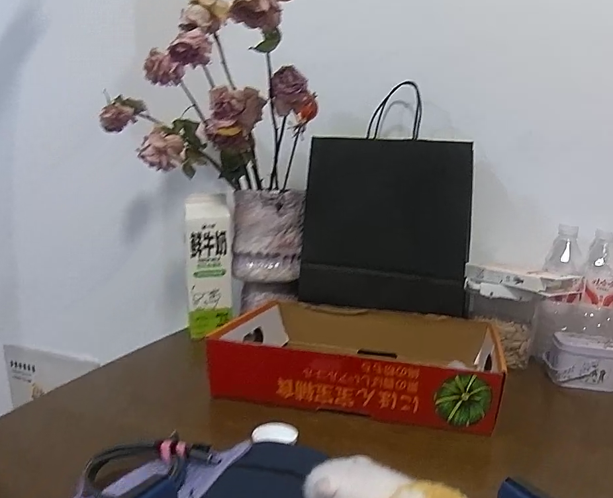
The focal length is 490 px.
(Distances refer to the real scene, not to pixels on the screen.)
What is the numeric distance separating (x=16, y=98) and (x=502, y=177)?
47.74 inches

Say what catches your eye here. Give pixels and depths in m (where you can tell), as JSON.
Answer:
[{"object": "open red cardboard box", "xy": [355, 390], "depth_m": 0.493}, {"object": "small white round disc", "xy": [275, 433]}, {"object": "dark blue pouch", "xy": [259, 493], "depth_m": 0.298}, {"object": "tin", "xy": [583, 360], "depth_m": 0.590}, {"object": "coiled black cable", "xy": [126, 452]}]

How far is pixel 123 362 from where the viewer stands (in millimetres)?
661

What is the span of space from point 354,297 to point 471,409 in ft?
1.01

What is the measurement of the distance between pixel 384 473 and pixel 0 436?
403 mm

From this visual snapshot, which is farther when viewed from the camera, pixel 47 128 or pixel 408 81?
pixel 47 128

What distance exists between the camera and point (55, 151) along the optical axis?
1.10m

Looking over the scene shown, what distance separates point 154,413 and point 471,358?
442 mm

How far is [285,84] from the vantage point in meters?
0.67

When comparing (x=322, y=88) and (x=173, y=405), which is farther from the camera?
(x=322, y=88)

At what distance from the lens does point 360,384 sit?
49.0cm

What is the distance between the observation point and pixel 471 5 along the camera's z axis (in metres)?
0.74

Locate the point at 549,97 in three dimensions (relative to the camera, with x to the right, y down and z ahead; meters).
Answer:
(0.382, -0.267, 0.708)

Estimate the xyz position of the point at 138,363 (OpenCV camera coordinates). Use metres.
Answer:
(-0.243, 0.154, 0.662)

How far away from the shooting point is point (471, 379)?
455mm

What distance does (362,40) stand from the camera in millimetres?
814

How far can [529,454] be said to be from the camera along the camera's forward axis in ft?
1.37

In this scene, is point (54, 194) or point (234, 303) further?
point (54, 194)
